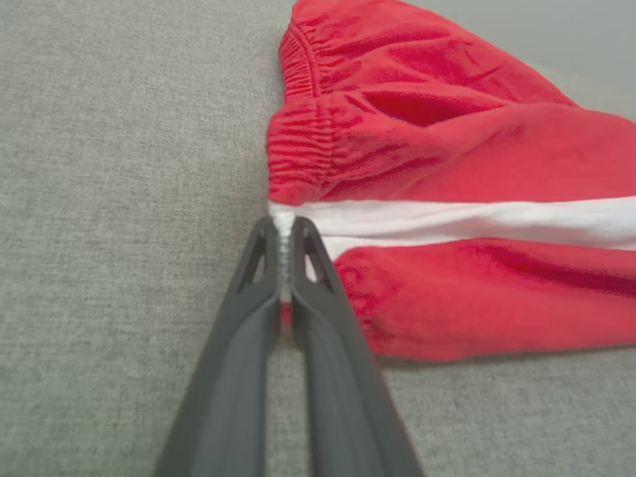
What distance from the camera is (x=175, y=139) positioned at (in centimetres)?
15.8

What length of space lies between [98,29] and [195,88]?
6.4cm

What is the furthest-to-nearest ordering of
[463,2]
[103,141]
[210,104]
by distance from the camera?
[463,2]
[210,104]
[103,141]

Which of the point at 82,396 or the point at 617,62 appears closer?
the point at 82,396

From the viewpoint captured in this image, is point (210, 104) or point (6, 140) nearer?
point (6, 140)

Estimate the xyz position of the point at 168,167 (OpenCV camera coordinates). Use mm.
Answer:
(-55, -26, 149)

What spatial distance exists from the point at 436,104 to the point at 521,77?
7.4cm

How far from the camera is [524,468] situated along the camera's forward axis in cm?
12.9

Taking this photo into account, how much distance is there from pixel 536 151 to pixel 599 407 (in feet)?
0.325

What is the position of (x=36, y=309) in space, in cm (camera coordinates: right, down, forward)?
(-7.6, 1.9, 10.8)

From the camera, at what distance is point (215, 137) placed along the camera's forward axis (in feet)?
0.544

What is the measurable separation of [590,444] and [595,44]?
81.2 centimetres

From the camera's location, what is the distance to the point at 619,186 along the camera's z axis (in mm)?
184

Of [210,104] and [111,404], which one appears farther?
[210,104]

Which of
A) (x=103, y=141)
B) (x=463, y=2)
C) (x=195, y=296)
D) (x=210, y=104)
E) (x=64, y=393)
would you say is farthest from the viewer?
(x=463, y=2)

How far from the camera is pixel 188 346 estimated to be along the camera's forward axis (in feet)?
0.378

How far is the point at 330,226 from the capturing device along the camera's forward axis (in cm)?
12.9

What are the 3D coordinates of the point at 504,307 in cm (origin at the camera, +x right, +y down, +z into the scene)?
(6.0, 2.2, 13.9)

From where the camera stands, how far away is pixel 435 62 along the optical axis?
19.0cm

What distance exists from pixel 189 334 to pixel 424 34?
17.1 centimetres

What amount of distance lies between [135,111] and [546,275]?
0.173m

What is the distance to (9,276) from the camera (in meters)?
0.110

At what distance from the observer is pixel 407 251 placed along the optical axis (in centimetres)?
13.8
